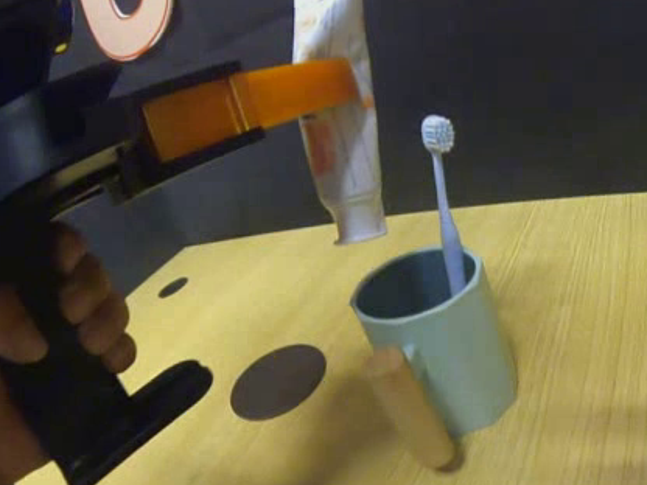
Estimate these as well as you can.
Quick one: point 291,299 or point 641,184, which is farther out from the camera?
point 291,299
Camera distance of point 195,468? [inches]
14.1 in
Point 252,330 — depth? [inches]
20.5 in
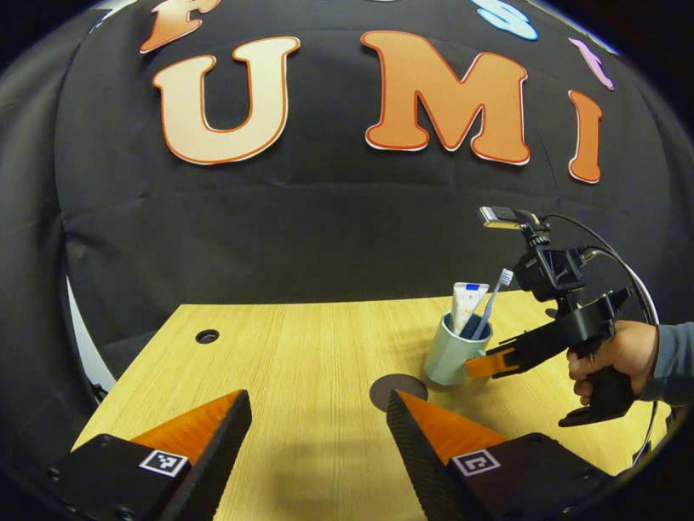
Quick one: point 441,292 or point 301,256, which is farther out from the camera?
point 441,292
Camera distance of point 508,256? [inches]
25.7 in
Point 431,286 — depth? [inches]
27.0 in
